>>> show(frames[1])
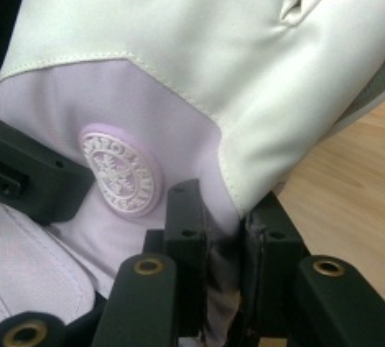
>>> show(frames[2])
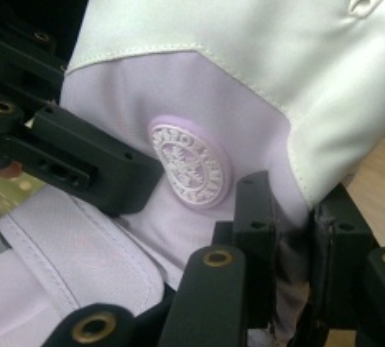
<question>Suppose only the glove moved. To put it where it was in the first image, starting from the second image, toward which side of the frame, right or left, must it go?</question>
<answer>left</answer>
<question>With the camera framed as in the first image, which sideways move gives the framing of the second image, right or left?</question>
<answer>left</answer>
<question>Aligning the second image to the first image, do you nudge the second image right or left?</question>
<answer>left</answer>
